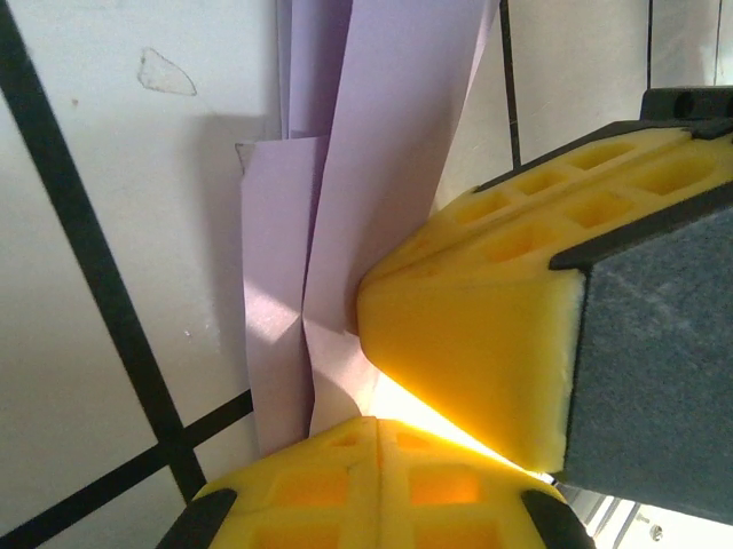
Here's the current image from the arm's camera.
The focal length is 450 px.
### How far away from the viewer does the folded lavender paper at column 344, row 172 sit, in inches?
3.1 inches

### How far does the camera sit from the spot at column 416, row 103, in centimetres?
8.5 centimetres

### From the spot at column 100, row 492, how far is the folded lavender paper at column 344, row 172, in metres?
0.060 metres

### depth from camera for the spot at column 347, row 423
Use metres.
0.087 metres

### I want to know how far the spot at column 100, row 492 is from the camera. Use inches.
2.4 inches

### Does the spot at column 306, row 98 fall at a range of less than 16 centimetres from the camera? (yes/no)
yes

